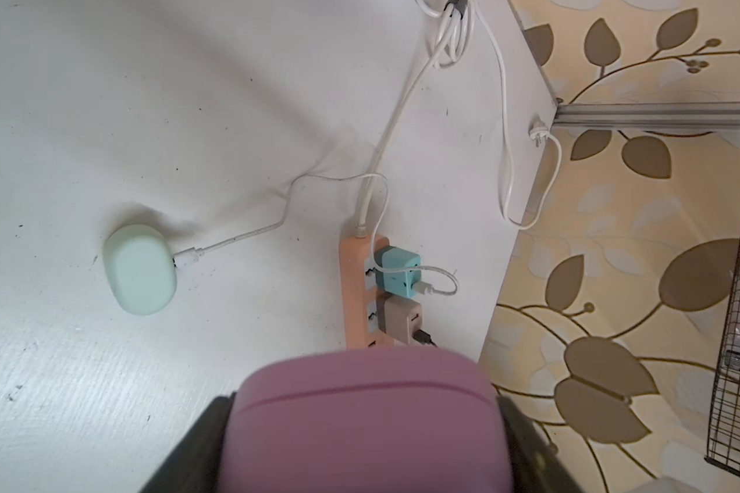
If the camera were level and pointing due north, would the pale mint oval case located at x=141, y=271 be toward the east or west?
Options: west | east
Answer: west
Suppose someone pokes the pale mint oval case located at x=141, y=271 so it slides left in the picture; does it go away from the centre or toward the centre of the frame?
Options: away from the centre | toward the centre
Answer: away from the centre
